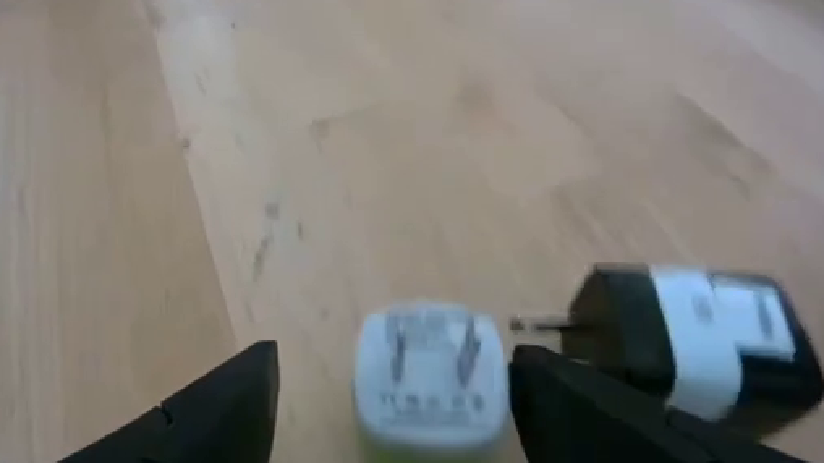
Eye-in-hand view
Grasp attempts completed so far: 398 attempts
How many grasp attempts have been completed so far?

398 attempts have been completed so far.

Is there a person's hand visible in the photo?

No, there is no person's hand in view.

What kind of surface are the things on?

A light wooden surface

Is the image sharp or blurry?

The image is blurry, with soft edges and little fine detail.

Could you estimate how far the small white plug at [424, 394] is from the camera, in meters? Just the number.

0.09

